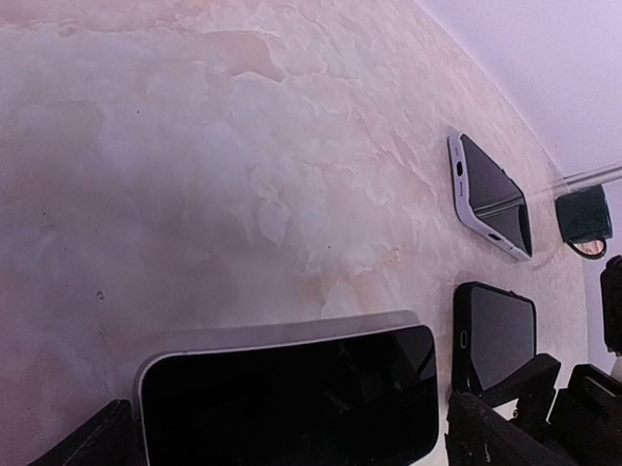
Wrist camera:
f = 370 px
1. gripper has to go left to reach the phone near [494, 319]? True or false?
false
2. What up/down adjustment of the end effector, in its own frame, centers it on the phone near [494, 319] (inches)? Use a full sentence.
For the arm to point straight at the phone near [494, 319], its up/down shift in the end effector's frame is 2.5 inches down.
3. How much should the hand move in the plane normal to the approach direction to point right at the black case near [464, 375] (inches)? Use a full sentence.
To center the black case near [464, 375] on the tool axis, the gripper moves 4.2 inches to the right and 2.9 inches down.
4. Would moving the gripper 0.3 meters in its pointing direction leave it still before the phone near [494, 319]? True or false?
false
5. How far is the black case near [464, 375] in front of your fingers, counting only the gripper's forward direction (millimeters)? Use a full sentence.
Along the gripper's pointing direction, the black case near [464, 375] lies ahead of the fingertips by 78 millimeters.
